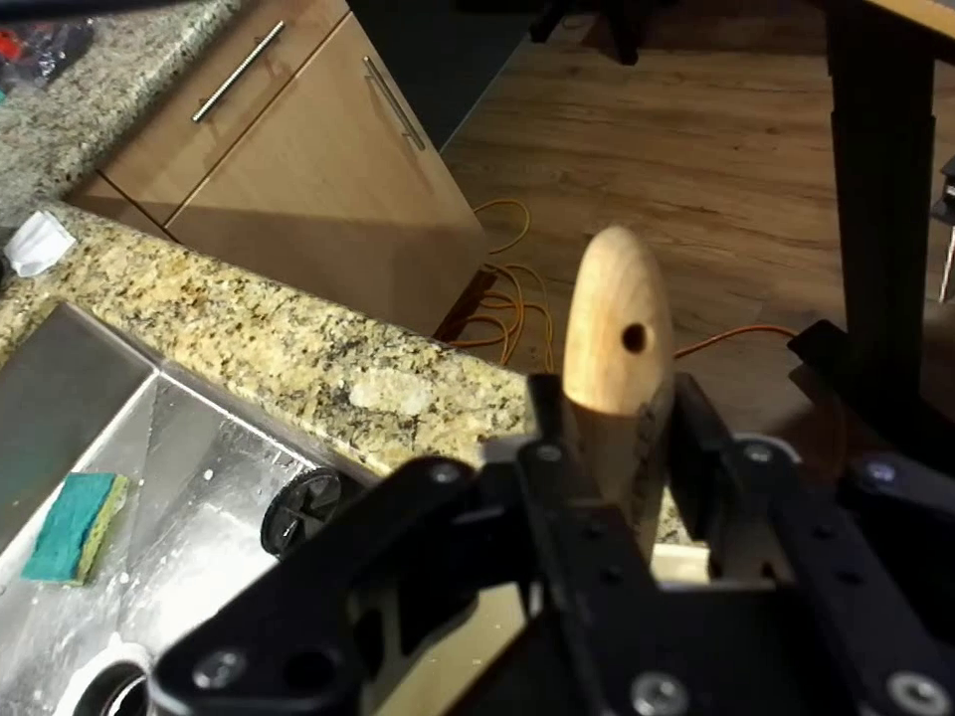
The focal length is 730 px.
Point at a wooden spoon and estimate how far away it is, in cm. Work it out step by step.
Position in the image: (616, 309)
Opposite edges: (561, 386), (671, 397)
Size in the image = sqrt((671 - 561)**2 + (397 - 386)**2) = 111 px
Actual size ~ 2.3 cm
Depth = focal length * actual size / size in the image = 730 * 2.3 / 111 = 15.1 cm
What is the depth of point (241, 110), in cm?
105.7
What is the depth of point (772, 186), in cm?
151.6
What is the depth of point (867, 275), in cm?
85.7
